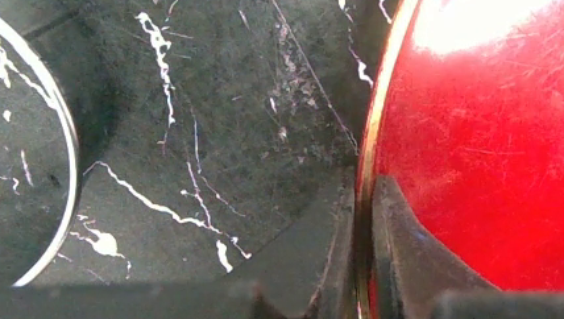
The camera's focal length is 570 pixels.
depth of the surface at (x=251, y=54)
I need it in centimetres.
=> Roughly 13.7 centimetres.
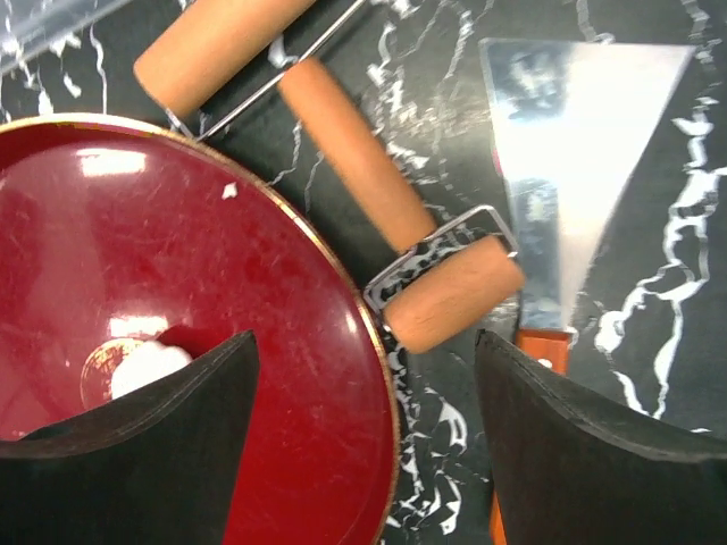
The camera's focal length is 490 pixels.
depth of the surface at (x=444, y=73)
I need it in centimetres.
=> Roughly 21.6 centimetres.
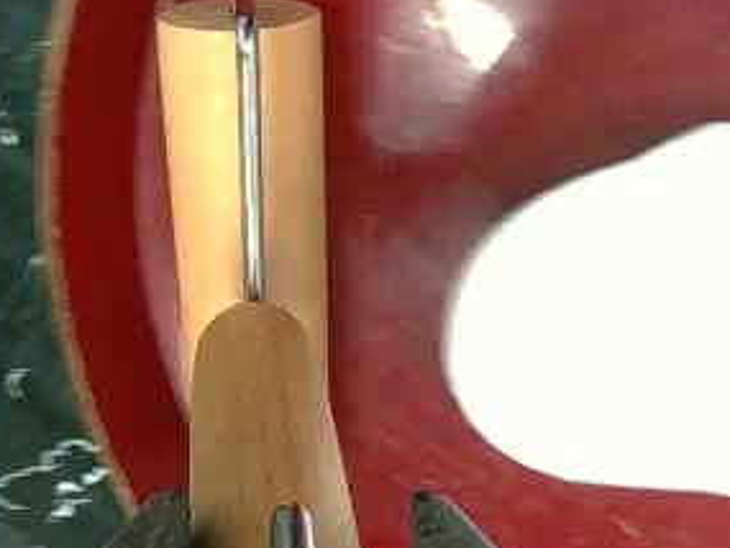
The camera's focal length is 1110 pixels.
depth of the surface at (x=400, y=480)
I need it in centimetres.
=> Roughly 26.3 centimetres.
